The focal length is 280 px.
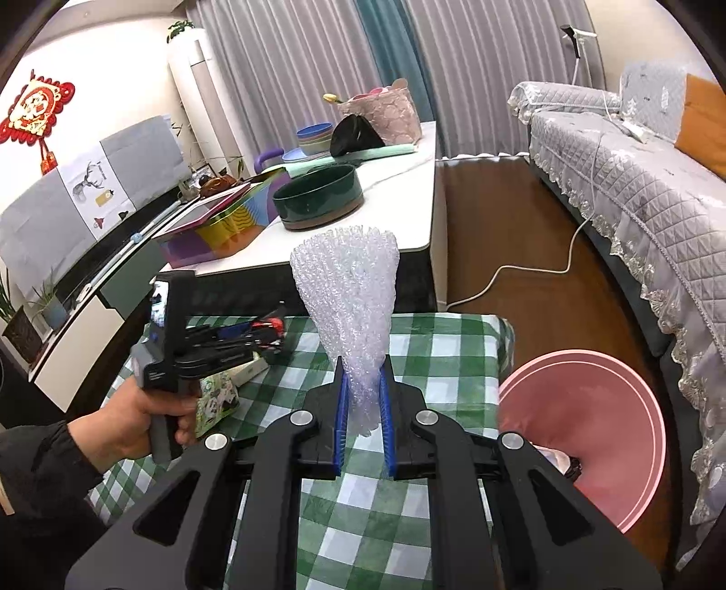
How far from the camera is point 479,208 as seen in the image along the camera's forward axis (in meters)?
1.17

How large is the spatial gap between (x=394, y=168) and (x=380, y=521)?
603 mm

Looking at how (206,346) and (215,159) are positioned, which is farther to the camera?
(215,159)

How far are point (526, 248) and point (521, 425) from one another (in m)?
0.72

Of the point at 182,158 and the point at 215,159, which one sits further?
the point at 215,159

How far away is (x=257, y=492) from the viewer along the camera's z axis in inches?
1.87

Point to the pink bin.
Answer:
(585,432)

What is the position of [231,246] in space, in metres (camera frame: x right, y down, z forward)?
(-0.215, -0.084, 0.415)

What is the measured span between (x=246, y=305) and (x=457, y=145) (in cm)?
200.9

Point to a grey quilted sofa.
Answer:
(636, 173)

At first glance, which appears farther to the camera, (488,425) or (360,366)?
(488,425)

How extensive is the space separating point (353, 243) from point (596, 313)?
79.1 cm

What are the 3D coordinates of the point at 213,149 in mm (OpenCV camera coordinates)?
(-1080, -1076, 1600)

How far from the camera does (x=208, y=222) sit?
383 millimetres

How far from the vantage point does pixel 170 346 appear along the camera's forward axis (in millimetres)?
211

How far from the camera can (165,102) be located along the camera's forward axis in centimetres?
126.1

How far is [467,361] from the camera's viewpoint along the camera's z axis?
0.911ft

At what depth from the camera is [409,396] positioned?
0.293 feet

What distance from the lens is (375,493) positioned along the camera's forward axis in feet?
0.66

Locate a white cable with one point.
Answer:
(522, 268)
